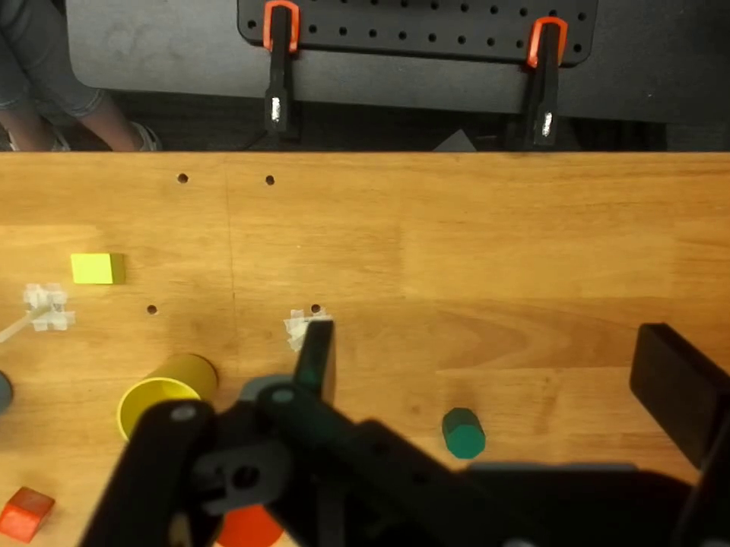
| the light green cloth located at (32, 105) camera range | Light green cloth not found. |
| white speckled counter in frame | False. |
| green block (x, y) | (464, 433) |
| the spot at pixel (623, 291) distance to camera | 56 centimeters. |
| est. distance the spot at pixel (27, 103) to the spot at pixel (472, 289) | 78 centimeters. |
